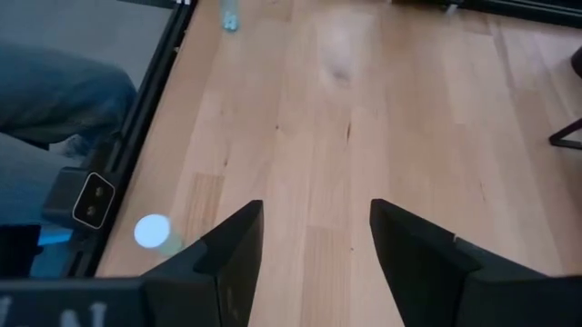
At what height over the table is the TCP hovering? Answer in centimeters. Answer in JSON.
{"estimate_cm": 20.2}
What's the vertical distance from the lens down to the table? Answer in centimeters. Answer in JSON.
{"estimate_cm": 30.6}
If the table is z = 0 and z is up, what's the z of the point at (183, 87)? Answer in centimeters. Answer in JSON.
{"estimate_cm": 0.0}
